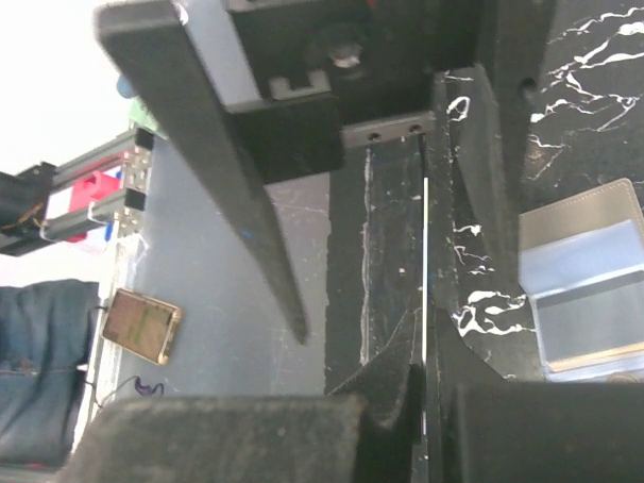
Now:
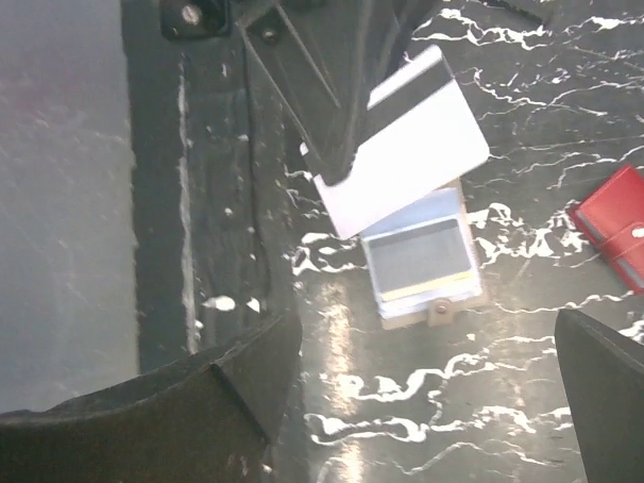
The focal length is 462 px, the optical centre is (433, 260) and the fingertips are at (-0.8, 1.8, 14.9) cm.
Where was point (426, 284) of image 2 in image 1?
[606, 353]
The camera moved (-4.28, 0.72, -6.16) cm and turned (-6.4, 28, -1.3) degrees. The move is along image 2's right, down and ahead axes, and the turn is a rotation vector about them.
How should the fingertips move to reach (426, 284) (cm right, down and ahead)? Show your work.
Same point in image 1: (606, 353)
Lens distortion: small
Without the rotation = (606, 353) rotated by (6.4, -28, 1.3) degrees = (370, 297)
Disparity in x = 370 - 426 = -56 px
Pixels from centre = 370 - 433 = -63 px
Depth = (focal length × move right - pixels from centre × move ahead) / disparity = (462 × (-4.28) - (-63) × (-6.16)) / (-56) = (-1977.36 - 388.08) / (-56) = -2365.44 / (-56) = 42.2 cm
Right of the camera = (x - centre x) × depth / focal length = (426 - 433) × 42.2 / 462 = -0.6 cm
Down from the camera = (y - centre y) × depth / focal length = (284 - 260) × 42.2 / 462 = 2.2 cm
Offset = (right, down, depth) - fingertips = (-0.6, 2.2, 42.2) - (-0.8, 1.8, 14.9) = (0.2, 0.4, 27.3) cm
Between the fingers? no
